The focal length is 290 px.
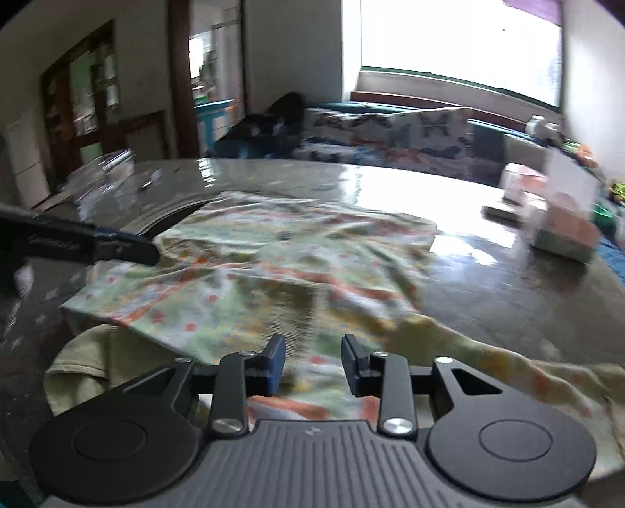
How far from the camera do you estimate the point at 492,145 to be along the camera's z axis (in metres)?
1.54

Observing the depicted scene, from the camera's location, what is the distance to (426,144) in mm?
1609

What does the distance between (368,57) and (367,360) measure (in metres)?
2.92

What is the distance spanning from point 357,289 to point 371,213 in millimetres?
155

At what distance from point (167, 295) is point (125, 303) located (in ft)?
0.14

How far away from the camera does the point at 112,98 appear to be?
7.801 ft

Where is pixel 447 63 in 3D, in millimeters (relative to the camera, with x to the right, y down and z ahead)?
(1226, -1898, 1928)

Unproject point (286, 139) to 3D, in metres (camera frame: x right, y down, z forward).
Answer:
(-0.174, -0.869, 1.763)

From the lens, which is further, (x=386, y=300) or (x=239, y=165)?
(x=239, y=165)

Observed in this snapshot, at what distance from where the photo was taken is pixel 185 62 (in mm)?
1999

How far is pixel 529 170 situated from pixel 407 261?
1.352ft

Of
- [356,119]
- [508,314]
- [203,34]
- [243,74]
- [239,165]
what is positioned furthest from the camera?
[203,34]

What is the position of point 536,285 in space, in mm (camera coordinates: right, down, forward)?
(252, 15, 256)

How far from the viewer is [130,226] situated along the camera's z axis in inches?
15.06

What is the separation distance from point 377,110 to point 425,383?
201.5 cm

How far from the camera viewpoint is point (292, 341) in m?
0.20

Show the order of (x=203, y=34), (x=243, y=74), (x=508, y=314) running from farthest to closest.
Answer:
1. (x=203, y=34)
2. (x=243, y=74)
3. (x=508, y=314)

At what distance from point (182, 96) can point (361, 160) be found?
188.6cm

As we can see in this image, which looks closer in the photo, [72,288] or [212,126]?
[72,288]

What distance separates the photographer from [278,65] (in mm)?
1782

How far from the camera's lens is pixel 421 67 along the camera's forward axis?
2045mm

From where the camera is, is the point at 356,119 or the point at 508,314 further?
the point at 356,119

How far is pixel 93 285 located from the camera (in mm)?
237
